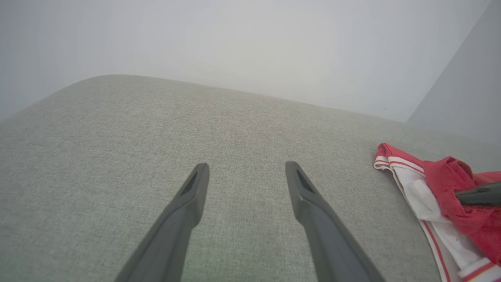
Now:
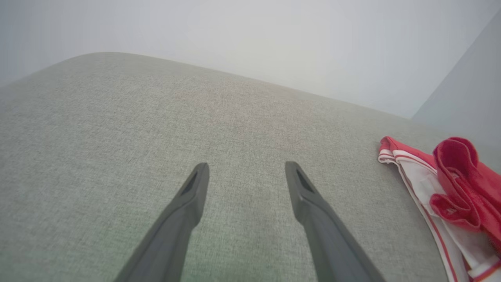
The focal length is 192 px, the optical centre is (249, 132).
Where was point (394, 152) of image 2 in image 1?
[389, 159]
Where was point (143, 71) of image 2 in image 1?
[146, 93]
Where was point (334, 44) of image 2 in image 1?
[327, 54]
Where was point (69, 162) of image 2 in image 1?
[83, 188]
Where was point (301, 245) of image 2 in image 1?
[303, 256]
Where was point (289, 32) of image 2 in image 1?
[283, 46]
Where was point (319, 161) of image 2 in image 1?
[318, 172]
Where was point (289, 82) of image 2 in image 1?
[286, 92]
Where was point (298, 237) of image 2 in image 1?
[300, 248]
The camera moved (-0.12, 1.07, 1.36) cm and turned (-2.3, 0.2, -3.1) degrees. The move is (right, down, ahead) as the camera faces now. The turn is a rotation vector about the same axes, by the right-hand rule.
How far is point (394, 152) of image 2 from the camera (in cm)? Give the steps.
Same point in image 1: (389, 159)
Lens distortion: small
With the camera's turn undone = (389, 159) rotated by (2.3, -0.2, 3.1) degrees = (386, 159)
Disparity in x = 386 - 394 = -8 px, too small to triangulate
Estimated depth: about 22.9 cm
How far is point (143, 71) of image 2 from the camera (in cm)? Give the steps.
Same point in image 1: (146, 93)
Lens distortion: small
With the camera's turn undone = (146, 93) rotated by (2.3, -0.2, 3.1) degrees = (147, 79)
Disparity in y = 79 - 71 = 8 px, too small to triangulate
Estimated depth: about 32.6 cm
